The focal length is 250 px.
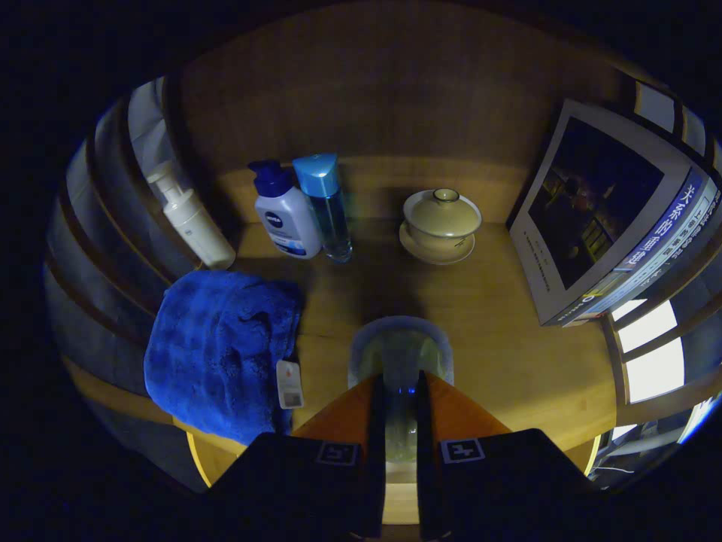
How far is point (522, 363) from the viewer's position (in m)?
0.178

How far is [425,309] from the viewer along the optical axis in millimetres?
229

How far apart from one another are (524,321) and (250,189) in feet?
1.200

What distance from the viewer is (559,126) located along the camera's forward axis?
13.5 centimetres

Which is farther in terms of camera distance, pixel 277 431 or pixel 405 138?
pixel 405 138

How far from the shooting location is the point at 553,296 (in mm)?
181

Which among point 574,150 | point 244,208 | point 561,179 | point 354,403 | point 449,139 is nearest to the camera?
point 354,403

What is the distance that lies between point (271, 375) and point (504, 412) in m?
0.198

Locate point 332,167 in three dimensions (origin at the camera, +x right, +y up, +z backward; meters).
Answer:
(-0.025, 0.089, -0.171)

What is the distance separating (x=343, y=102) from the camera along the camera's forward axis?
178 millimetres

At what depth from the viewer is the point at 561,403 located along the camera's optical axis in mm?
140

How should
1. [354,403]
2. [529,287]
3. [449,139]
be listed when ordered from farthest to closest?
[529,287], [449,139], [354,403]

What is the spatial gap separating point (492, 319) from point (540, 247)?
4.04 inches

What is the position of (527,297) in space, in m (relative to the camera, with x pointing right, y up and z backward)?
(0.178, -0.032, -0.220)

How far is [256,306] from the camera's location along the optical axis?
0.172 meters

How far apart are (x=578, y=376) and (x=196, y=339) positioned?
36.5 centimetres

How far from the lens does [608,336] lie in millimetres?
162

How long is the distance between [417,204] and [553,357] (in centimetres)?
22.8

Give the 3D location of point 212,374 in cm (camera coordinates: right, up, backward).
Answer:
(-11.9, -8.7, -14.8)

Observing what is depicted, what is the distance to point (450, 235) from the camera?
20.7cm

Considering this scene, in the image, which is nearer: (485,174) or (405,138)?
(405,138)

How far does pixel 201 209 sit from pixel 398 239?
0.773 feet
